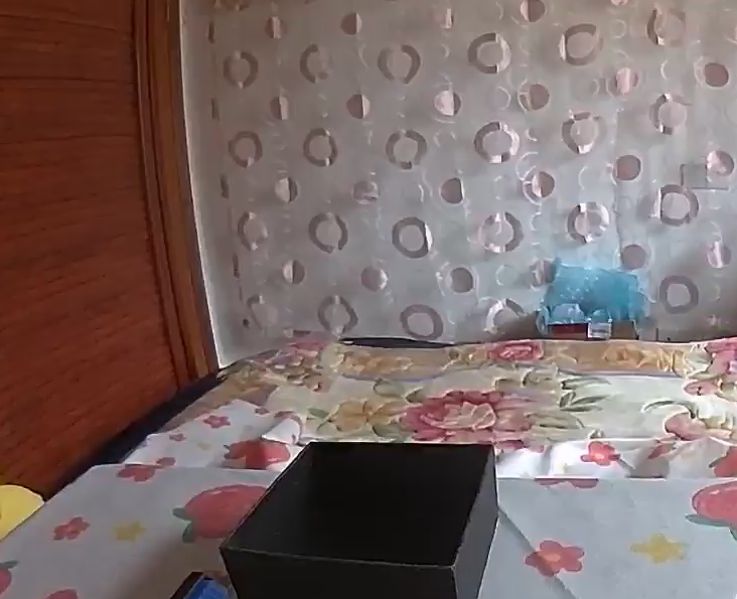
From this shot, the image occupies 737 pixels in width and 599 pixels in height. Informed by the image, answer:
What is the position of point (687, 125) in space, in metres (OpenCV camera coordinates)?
(1.046, -0.638, 1.869)

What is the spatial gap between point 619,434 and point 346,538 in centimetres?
82.5

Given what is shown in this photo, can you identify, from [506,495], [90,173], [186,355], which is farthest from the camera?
[186,355]

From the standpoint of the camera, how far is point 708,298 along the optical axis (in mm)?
1948

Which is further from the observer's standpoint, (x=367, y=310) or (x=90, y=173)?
(x=367, y=310)

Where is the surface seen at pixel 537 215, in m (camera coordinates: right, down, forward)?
(0.582, -0.304, 2.124)

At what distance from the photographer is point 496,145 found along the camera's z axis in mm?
2102

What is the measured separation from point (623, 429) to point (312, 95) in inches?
67.37

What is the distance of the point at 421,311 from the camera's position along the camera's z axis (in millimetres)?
2308

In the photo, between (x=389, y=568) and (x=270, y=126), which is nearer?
(x=389, y=568)

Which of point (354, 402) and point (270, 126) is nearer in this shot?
point (354, 402)

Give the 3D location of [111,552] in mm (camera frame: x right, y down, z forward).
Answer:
(-201, 177, 411)

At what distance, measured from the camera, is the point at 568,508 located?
1.254 feet

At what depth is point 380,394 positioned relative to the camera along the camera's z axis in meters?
1.398

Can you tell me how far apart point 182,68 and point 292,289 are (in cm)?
104.9

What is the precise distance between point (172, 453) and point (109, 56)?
89.4 cm

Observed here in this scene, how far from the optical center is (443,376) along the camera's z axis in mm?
1439

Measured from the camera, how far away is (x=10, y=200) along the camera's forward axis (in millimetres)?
1017

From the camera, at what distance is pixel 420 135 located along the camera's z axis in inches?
85.45

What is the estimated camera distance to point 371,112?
220.5cm

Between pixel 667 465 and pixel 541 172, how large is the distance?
1450 millimetres

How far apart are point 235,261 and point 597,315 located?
4.650 ft

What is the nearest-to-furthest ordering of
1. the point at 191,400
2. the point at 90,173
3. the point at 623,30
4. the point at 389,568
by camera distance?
the point at 389,568 → the point at 90,173 → the point at 191,400 → the point at 623,30
